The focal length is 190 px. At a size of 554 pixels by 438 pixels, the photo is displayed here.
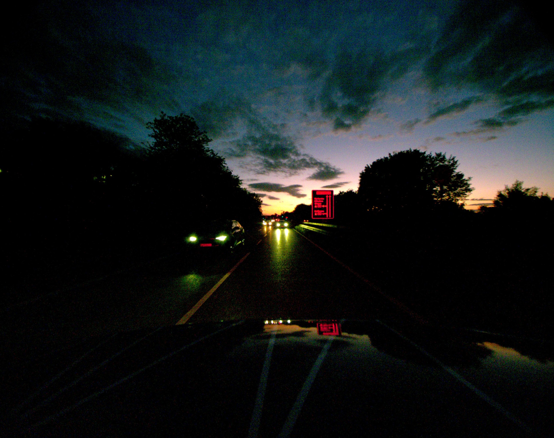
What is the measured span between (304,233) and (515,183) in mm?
29419

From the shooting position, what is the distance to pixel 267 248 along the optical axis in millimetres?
11364

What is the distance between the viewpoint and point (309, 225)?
23.2 meters

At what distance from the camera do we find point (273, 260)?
792 centimetres

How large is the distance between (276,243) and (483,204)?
3761 inches

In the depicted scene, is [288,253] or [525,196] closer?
[288,253]

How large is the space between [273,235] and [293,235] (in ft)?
7.08

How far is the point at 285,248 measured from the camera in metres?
11.3

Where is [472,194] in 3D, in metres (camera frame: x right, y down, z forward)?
(23.06, -3.11, 23.13)

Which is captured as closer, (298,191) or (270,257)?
(270,257)

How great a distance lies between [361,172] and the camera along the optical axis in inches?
1420

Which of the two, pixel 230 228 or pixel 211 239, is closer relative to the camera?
pixel 211 239

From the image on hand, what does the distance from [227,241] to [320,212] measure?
50.4ft

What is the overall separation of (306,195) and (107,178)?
32292 millimetres

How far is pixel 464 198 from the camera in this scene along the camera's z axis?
81.8ft

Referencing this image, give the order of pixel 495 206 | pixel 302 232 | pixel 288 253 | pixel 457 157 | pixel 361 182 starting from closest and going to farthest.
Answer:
pixel 288 253
pixel 302 232
pixel 457 157
pixel 495 206
pixel 361 182

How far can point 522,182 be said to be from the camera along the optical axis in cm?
2378

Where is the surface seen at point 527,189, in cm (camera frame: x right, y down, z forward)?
(3170, -405, 2469)

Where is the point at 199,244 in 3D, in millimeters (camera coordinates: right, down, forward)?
(-3310, 985, 8219)

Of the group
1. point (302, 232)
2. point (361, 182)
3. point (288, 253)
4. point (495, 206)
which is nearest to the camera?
point (288, 253)

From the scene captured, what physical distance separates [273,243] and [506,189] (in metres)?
32.7

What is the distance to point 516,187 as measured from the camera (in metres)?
24.8

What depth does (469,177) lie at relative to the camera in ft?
78.6
